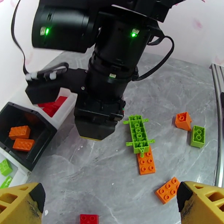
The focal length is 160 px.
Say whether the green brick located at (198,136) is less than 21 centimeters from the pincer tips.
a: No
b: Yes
a: No
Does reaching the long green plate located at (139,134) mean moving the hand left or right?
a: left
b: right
b: right
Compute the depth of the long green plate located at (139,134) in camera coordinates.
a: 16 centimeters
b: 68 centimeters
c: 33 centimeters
c: 33 centimeters
